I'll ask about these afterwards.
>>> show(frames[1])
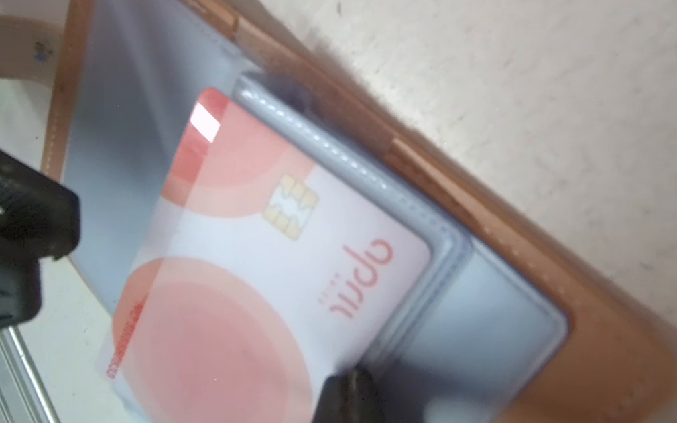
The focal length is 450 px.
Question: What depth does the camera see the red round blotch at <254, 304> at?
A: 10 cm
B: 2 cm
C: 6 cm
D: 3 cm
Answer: A

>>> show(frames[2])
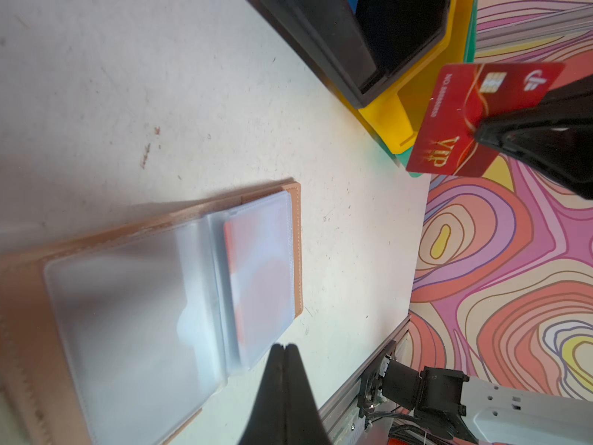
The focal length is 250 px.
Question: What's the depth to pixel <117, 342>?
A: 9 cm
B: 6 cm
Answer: A

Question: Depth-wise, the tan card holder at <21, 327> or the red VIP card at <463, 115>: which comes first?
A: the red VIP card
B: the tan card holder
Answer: B

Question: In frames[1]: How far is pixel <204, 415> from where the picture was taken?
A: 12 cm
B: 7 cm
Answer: A

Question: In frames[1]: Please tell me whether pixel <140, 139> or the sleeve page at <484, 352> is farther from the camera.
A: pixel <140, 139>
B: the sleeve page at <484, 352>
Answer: A

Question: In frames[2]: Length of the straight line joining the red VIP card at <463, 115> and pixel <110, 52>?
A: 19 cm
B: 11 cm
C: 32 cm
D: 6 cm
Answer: A

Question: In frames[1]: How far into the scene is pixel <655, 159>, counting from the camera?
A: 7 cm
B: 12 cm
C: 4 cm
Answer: A

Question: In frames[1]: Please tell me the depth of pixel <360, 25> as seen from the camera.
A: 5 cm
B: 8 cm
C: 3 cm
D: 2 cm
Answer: B

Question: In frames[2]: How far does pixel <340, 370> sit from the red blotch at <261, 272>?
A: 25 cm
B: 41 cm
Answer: A

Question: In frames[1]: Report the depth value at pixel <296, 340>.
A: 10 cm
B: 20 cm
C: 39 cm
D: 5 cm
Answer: A

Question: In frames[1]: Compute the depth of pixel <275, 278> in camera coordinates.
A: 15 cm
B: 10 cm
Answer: B

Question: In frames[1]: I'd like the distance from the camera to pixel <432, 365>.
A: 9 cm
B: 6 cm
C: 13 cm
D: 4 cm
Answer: A

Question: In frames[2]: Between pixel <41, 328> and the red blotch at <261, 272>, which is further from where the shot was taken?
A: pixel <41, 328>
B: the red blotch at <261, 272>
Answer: B

